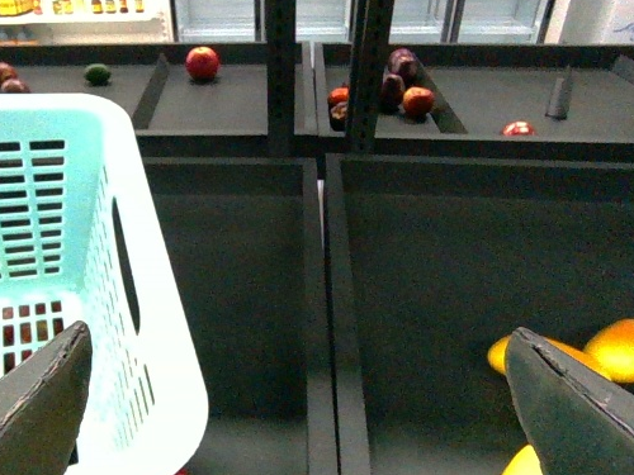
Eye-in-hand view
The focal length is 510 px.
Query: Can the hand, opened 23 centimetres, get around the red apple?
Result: yes
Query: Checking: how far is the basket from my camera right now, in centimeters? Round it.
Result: From the look of it, the basket is 41 centimetres from the camera.
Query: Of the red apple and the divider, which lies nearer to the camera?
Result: Of the red apple and the divider, the one in front from the camera's view is the divider.
